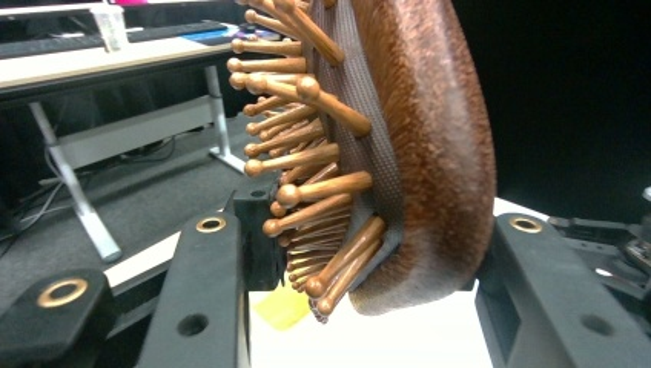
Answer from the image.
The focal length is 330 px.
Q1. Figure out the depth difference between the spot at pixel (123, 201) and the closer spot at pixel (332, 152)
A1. 157.2 centimetres

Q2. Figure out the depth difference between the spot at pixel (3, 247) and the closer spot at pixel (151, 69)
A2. 39.8 centimetres

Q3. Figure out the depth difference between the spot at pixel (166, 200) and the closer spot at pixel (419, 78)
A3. 161.4 centimetres

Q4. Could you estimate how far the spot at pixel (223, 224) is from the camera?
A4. 8.0 centimetres

